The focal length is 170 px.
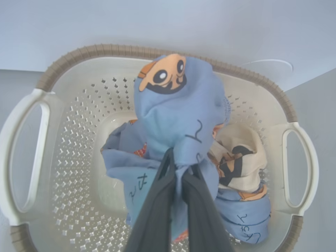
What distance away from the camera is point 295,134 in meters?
0.194

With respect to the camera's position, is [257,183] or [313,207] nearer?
[257,183]

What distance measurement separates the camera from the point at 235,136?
0.225m

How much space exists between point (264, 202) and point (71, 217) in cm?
20.8

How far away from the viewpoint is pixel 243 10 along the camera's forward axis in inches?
5.21

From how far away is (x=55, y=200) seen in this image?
0.176 metres

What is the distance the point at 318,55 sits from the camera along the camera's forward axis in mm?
192

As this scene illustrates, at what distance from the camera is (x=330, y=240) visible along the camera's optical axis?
0.285 meters

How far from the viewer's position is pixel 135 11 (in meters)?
0.137

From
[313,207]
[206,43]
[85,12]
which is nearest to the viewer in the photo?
[85,12]

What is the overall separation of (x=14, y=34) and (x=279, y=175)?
31.9cm

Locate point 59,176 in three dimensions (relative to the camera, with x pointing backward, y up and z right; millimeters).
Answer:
(-184, -51, -109)

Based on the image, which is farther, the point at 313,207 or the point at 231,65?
the point at 313,207

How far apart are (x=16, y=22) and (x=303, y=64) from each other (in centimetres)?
32.3

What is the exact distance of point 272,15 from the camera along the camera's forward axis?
0.445 feet

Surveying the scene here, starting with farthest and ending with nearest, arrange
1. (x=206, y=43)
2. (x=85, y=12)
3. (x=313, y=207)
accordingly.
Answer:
(x=313, y=207)
(x=206, y=43)
(x=85, y=12)

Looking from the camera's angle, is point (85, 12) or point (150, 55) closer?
point (85, 12)

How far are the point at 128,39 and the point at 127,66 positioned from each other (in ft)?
0.088

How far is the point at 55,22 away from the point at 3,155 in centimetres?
11.4

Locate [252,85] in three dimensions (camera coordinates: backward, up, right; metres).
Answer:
(-0.198, 0.049, 0.101)

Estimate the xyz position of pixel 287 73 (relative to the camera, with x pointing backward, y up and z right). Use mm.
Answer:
(-243, 81, 182)

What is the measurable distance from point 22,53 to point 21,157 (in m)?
0.153

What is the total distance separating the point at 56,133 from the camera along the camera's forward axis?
0.574ft
